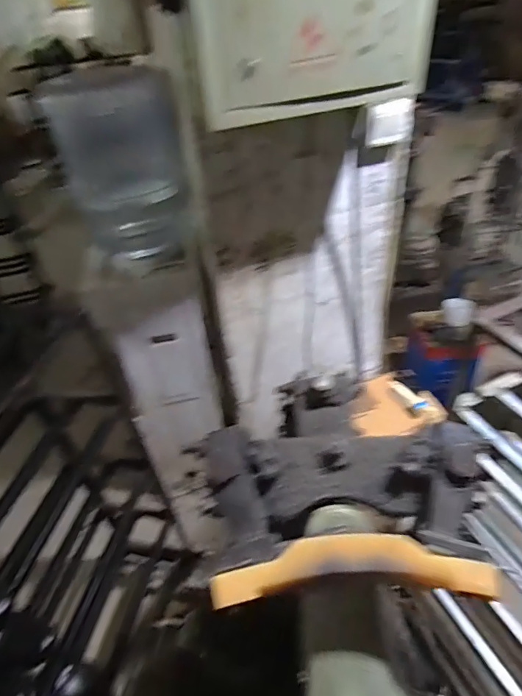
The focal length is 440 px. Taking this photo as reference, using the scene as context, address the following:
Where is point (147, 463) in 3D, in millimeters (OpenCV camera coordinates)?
(-288, 294, 1112)

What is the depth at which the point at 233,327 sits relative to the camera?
1217 millimetres

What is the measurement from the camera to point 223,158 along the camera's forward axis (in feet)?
2.987

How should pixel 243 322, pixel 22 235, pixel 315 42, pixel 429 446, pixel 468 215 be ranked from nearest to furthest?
pixel 429 446, pixel 315 42, pixel 243 322, pixel 468 215, pixel 22 235

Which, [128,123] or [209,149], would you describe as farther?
[128,123]

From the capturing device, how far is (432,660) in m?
1.144

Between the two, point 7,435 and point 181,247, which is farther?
point 181,247

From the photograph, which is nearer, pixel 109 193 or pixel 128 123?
pixel 128 123

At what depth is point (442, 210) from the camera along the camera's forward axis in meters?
2.373

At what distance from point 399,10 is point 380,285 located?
68.4 cm

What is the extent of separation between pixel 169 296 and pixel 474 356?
1313 mm

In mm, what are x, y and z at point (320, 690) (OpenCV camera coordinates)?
(46, 266, 340)

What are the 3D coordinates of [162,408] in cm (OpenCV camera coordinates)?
(-30.5, 18.9, 136.2)

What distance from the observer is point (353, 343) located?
1413mm

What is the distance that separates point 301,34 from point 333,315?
2.450 feet

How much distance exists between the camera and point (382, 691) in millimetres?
337

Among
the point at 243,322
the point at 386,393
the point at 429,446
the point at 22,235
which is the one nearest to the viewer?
the point at 429,446

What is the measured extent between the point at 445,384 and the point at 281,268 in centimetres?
110.0

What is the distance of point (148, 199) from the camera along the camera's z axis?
1107 mm

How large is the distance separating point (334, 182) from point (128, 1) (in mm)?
601

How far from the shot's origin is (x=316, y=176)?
0.994 m

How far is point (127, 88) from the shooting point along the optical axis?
925mm

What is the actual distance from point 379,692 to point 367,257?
1016 mm
